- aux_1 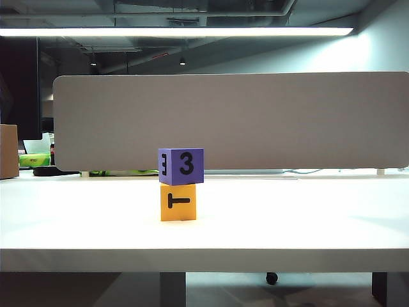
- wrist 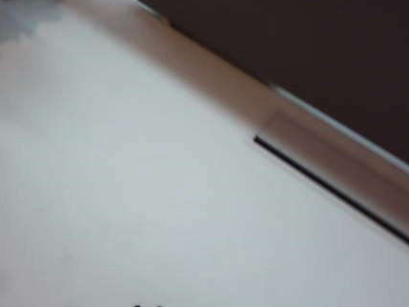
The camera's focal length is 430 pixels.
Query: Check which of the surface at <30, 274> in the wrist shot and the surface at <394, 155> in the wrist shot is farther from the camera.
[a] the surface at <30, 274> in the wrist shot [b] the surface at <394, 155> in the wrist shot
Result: b
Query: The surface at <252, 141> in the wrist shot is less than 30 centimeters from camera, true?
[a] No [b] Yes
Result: a
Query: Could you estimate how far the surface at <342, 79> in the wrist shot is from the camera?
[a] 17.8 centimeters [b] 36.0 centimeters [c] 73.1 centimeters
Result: c
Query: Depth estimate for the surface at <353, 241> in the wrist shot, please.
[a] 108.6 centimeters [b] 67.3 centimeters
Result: b
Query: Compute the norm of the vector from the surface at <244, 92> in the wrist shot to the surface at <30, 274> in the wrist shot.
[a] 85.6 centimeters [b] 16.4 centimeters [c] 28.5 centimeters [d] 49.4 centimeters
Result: d
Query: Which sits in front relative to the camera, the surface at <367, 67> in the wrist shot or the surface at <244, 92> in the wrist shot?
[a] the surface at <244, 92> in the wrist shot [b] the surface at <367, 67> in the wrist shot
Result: b
